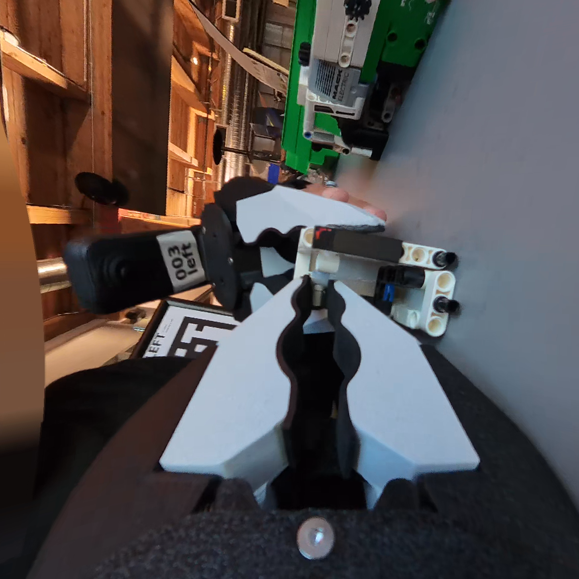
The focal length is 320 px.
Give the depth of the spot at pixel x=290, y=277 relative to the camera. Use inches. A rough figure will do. 9 inches
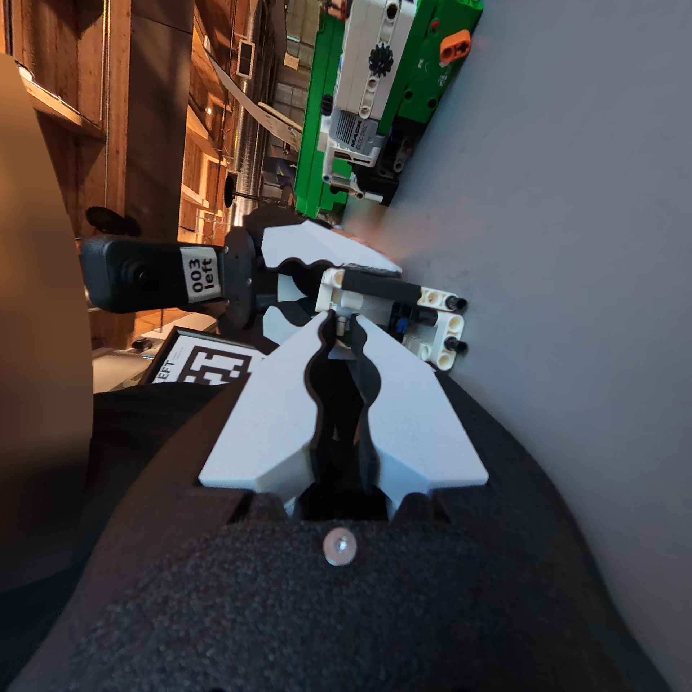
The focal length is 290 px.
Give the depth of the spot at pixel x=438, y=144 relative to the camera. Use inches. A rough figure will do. 7 inches
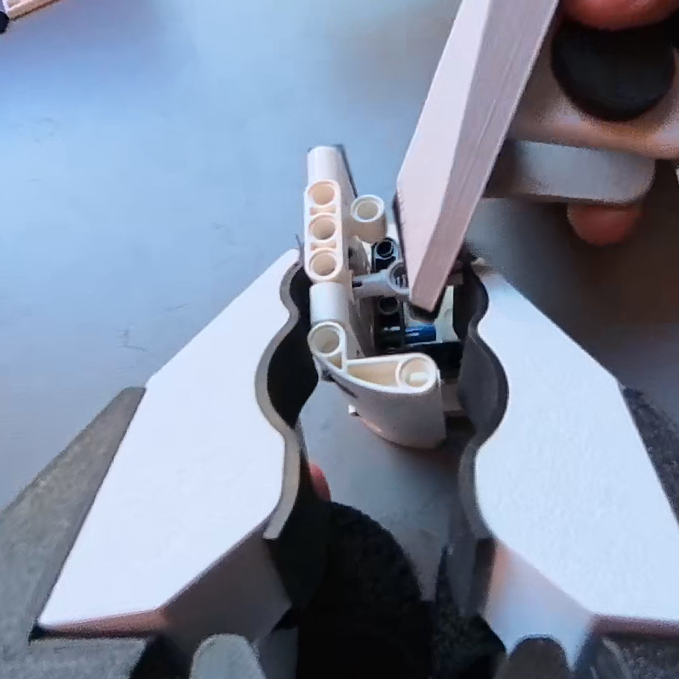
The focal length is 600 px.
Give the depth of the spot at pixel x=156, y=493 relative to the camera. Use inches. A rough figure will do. 3 inches
